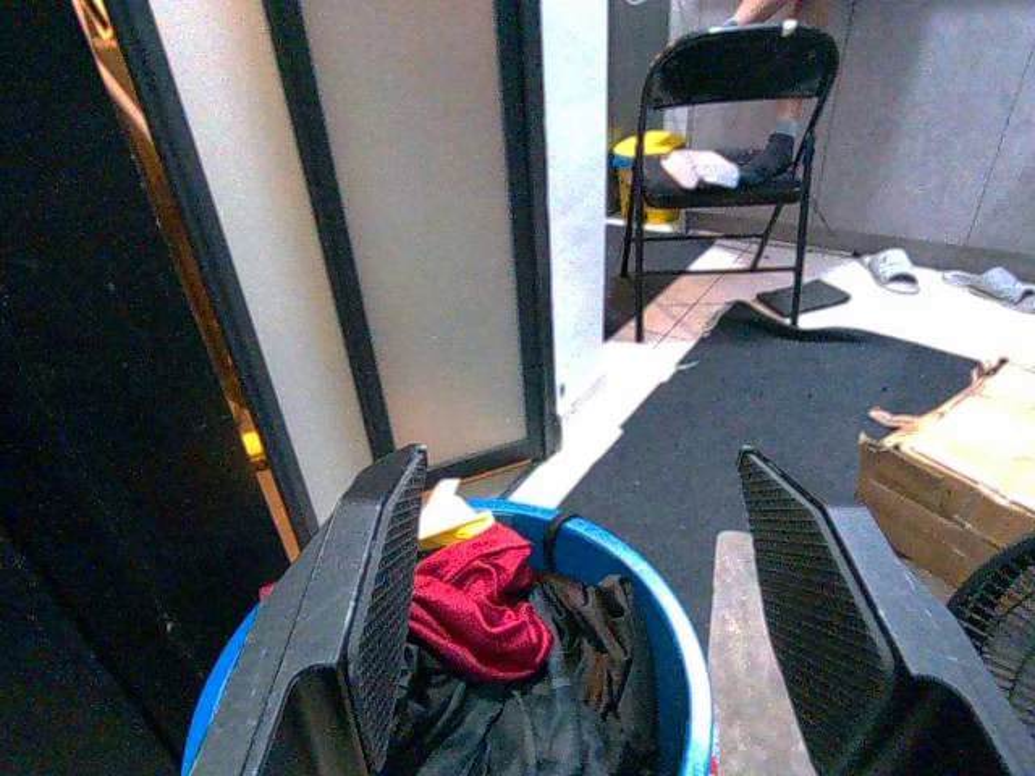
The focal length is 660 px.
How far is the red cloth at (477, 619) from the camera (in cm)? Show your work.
Physical size ≈ 9.3 cm
Edge pixels: (459, 542), (493, 681)
Size in the image = √((493 - 459)² + (681 - 542)²) = 143 px
Distance = focal length × physical size / size in the image = 660 × 9.3 / 143 = 42.9 cm
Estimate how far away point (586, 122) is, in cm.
111.2
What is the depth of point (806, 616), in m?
0.085
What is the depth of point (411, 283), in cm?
103.9
